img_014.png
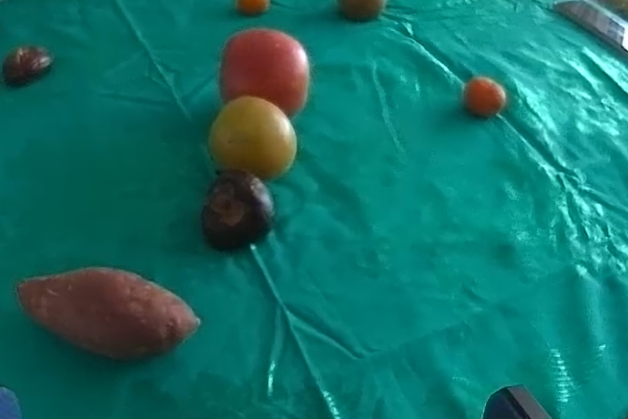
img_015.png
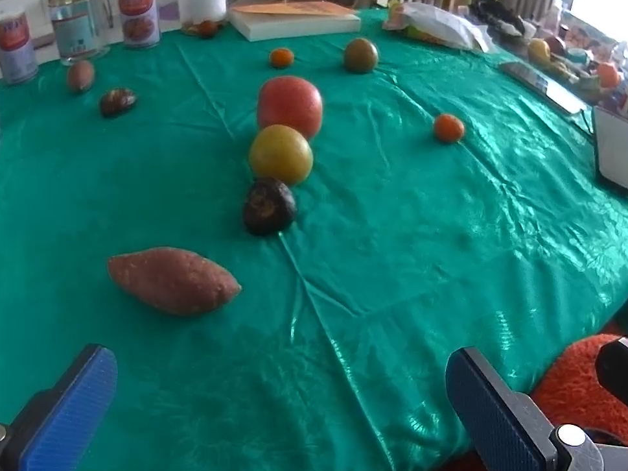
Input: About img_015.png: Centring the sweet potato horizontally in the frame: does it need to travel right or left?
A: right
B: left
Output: A
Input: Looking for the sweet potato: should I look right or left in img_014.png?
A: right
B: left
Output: B
